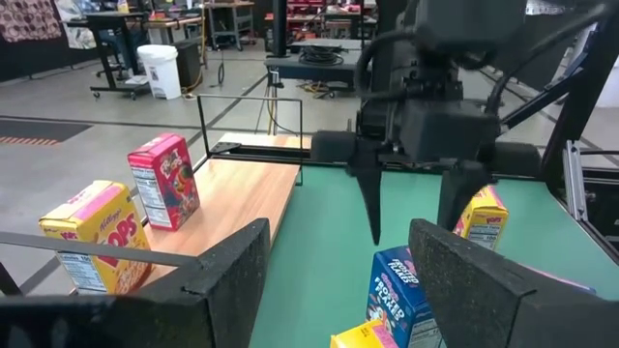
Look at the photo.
The red box at (160,162), compared to the blue box at (398,305), appears on the left side in the image.
Vertical direction in the photo, the red box at (160,162) to the blue box at (398,305): down.
The answer for where the yellow cereal box at (95,218) is vertically in the image relative to the red box at (160,162) is down.
To reach the yellow cereal box at (95,218), the blue box at (398,305) would have to move horizontally in the image, toward the left.
